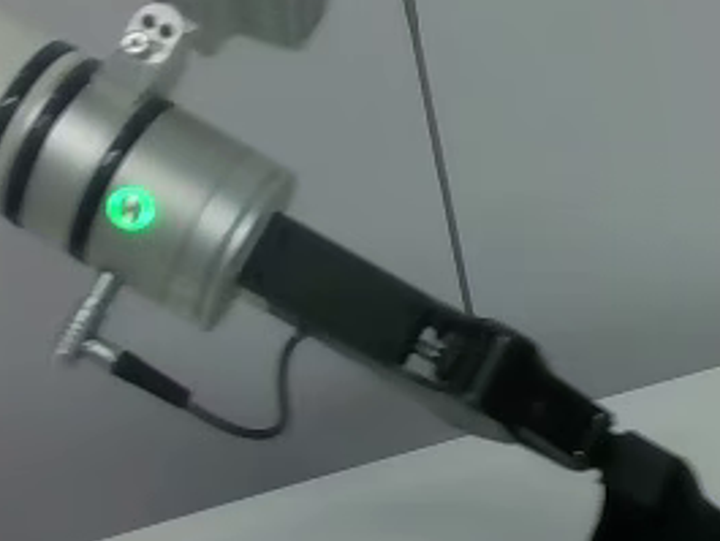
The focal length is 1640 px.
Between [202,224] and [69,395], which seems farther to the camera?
[69,395]

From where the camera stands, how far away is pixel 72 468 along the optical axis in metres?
0.800

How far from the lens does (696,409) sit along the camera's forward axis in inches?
28.76

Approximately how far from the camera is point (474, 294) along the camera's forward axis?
2.667 ft

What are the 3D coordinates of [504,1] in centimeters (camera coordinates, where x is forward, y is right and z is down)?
(76.6, 6.7, -12.6)

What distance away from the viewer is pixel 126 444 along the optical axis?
0.801 metres

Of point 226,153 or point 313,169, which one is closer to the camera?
point 226,153

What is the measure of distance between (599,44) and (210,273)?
1.148 feet

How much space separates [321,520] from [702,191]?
0.850 feet

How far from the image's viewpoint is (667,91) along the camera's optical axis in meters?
0.791

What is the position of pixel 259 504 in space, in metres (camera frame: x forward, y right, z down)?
(0.735, -0.045, 0.104)

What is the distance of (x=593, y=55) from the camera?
0.780 metres

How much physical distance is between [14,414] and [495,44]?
0.286m

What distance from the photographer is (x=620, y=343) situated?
2.732 ft

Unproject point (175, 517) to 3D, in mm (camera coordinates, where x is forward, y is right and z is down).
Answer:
(810, -90, 121)

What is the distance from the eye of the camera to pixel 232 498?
0.810 metres

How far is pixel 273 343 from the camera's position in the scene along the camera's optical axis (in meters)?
0.802

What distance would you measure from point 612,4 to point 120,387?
0.296 metres

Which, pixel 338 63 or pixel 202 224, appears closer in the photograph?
pixel 202 224

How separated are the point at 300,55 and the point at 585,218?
0.537ft

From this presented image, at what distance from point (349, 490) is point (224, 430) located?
0.331 feet
